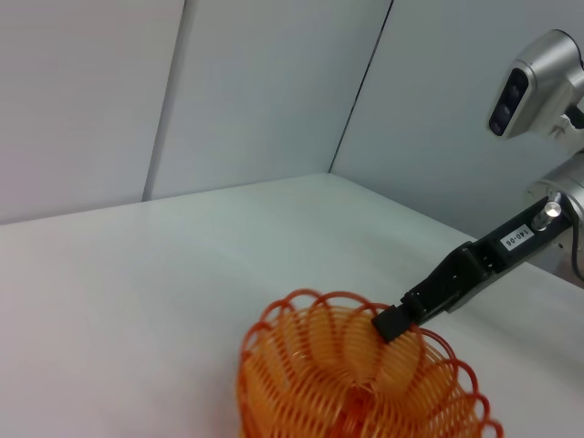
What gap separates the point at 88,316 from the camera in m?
0.344

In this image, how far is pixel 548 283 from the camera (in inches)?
27.45

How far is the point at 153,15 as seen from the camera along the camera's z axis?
1.445ft

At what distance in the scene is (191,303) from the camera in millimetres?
393

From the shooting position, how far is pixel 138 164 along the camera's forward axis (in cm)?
50.6

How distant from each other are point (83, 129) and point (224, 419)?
0.257m

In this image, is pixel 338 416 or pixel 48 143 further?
pixel 48 143

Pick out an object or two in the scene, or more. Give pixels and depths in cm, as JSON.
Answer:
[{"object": "basket", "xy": [356, 383], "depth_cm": 33.1}]

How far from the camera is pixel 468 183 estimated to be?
785 millimetres

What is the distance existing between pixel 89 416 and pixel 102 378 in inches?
1.15

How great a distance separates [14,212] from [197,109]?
0.642ft

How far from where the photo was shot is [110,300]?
0.366 metres

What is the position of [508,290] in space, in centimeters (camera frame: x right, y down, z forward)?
(24.8, 7.7, 62.4)

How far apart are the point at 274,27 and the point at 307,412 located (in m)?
0.412

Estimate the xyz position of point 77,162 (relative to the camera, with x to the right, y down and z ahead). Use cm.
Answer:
(-16.6, -4.7, 44.6)

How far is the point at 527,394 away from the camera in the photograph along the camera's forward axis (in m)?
0.424

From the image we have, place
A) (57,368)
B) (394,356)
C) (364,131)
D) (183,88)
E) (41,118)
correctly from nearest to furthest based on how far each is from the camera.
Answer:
(57,368) → (394,356) → (41,118) → (183,88) → (364,131)
